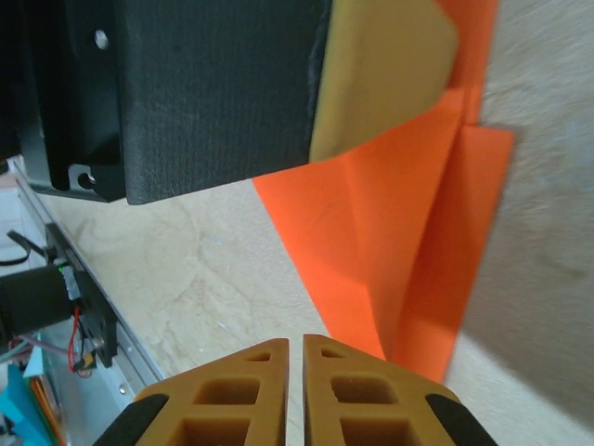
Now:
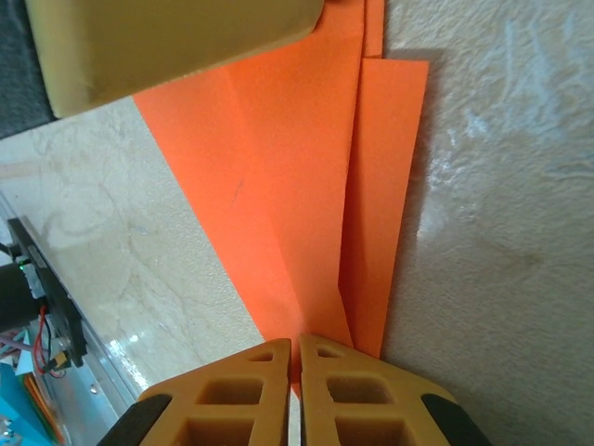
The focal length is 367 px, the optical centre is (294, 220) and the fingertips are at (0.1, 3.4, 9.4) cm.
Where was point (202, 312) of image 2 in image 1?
[273, 313]
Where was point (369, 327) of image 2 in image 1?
[441, 324]
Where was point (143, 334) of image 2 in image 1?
[196, 335]
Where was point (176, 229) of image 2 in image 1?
[258, 241]
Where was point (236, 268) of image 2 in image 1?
[311, 278]
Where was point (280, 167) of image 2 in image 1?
[373, 199]
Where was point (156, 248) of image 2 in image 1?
[230, 257]
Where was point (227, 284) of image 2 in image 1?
[304, 290]
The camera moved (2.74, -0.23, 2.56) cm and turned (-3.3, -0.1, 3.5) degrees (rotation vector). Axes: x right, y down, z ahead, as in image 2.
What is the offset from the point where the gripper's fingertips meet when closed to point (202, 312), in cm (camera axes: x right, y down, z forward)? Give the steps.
Match in image 1: (273, 313)
Lens distortion: small
With the camera's turn undone = (273, 313) rotated by (3.3, 0.1, -3.5) degrees = (279, 292)
Parallax in x = 279 - 202 = 77 px
Pixels from centre = 279 - 294 = -15 px
Depth = (focal length * move right - pixels from centre * move ahead) / parallax = (367 * 2.74 - (-15) * 2.56) / 77 = (1005.58 - (-38.4)) / 77 = 1043.98 / 77 = 13.6 cm
Right of the camera = (x - centre x) * depth / focal length = (202 - 294) * 13.6 / 367 = -3.4 cm
Down from the camera = (y - centre y) * depth / focal length = (312 - 220) * 13.6 / 367 = 3.4 cm
Offset = (right, down, depth) - fingertips = (-3.4, 3.4, 13.6) - (0.1, 3.4, 9.4) = (-3.5, 0.0, 4.2) cm
Is that point where the fingertips would close? no
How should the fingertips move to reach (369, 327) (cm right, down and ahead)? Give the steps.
Match in image 1: (441, 324)
Lens distortion: small
With the camera's turn undone = (441, 324) rotated by (3.3, 0.1, -3.5) degrees = (445, 293)
Parallax in x = 445 - 369 = 76 px
Pixels from centre = 445 - 294 = 151 px
Depth = (focal length * move right - pixels from centre * move ahead) / parallax = (367 * 2.74 - 151 * 2.56) / 76 = (1005.58 - 386.56) / 76 = 619.02 / 76 = 8.1 cm
Right of the camera = (x - centre x) * depth / focal length = (369 - 294) * 8.1 / 367 = 1.7 cm
Down from the camera = (y - centre y) * depth / focal length = (327 - 220) * 8.1 / 367 = 2.4 cm
Offset = (right, down, depth) - fingertips = (1.7, 2.4, 8.1) - (0.1, 3.4, 9.4) = (1.6, -1.0, -1.3) cm
Is that point where the fingertips would close? maybe
